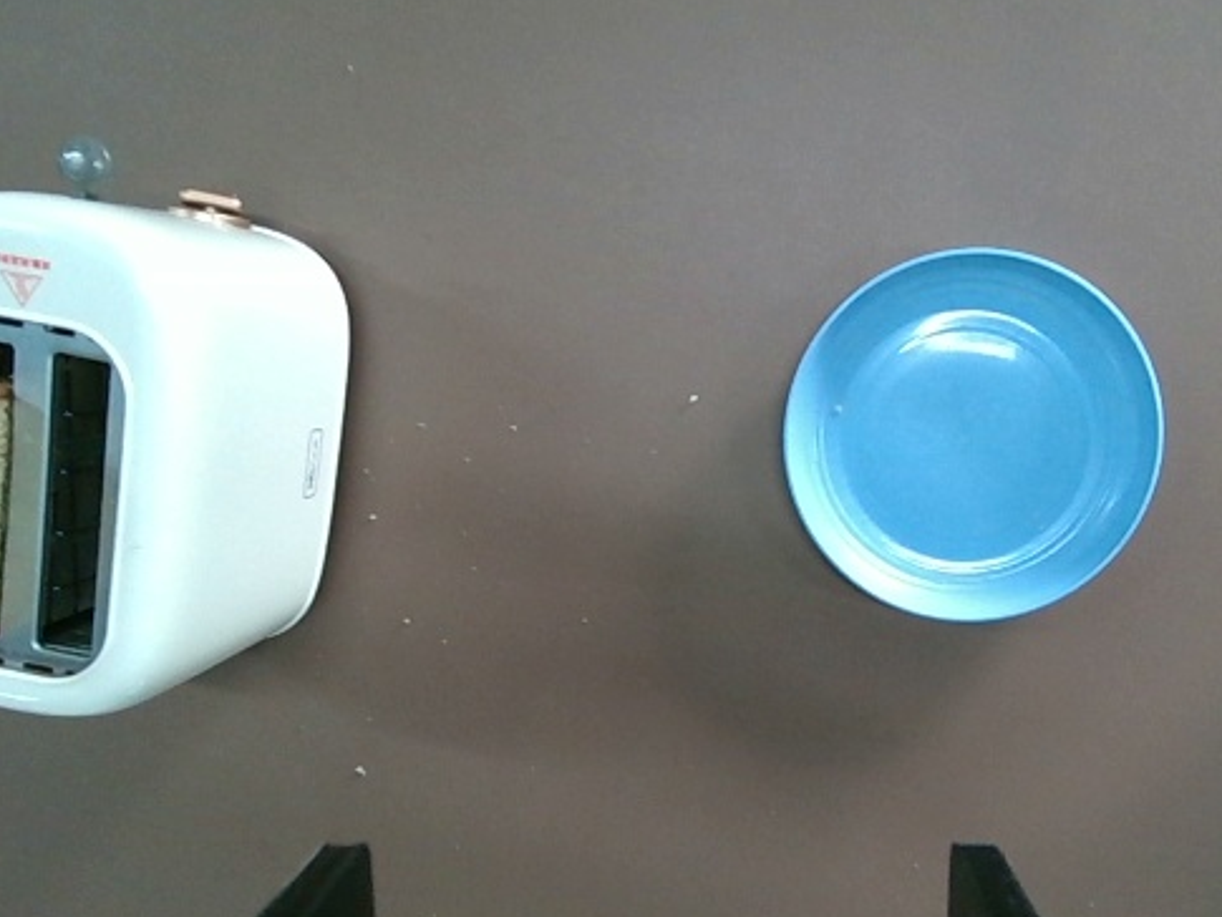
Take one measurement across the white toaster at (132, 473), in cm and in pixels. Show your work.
Physical span ≈ 21.1 cm
Opposite edges: (129, 208), (135, 702)
Span in the image = √((135 - 129)² + (702 - 208)²) = 494 px
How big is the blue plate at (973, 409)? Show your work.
Physical span ≈ 19.8 cm
Opposite edges: (784, 434), (1162, 434)
Span in the image = 1162 - 784 = 378 px
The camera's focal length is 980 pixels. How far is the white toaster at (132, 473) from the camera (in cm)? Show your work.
Depth = focal length · physical span / span in the image = 980 · 21.1 / 494 = 41.9 cm
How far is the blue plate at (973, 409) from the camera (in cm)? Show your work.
Depth = focal length · physical span / span in the image = 980 · 19.8 / 378 = 51.3 cm
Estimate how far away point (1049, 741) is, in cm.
56.4
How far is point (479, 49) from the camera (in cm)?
52.2
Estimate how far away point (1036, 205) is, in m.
0.52
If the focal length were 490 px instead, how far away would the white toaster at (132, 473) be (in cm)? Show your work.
Depth = focal length · physical span / span in the image = 490 · 21.1 / 494 = 20.9 cm
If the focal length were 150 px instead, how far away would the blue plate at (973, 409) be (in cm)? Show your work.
Depth = focal length · physical span / span in the image = 150 · 19.8 / 378 = 7.9 cm
